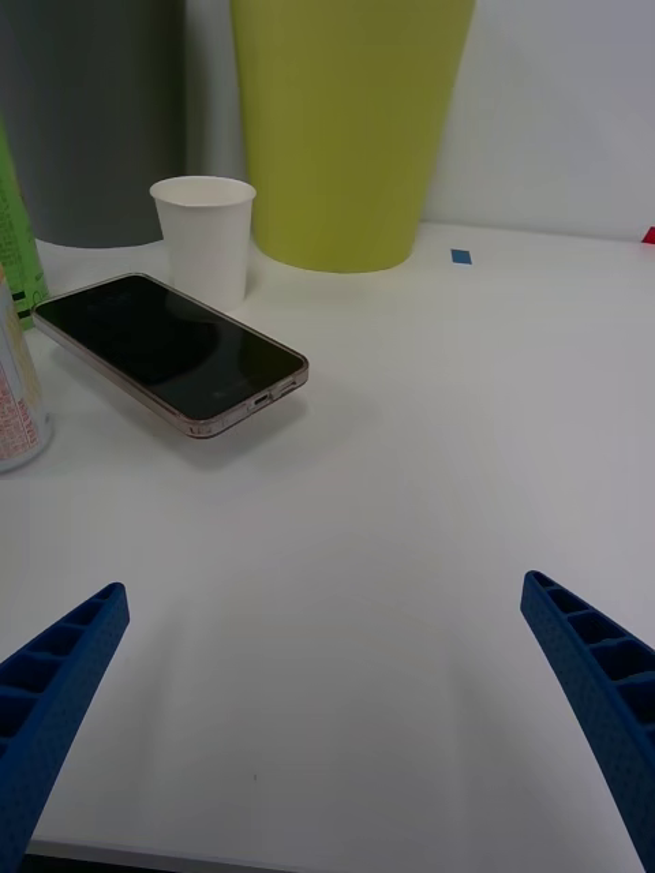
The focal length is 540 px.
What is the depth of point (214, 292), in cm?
39.6
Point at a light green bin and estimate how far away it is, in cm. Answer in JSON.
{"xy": [348, 130], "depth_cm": 40.4}
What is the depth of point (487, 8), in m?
0.49
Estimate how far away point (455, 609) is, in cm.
21.9
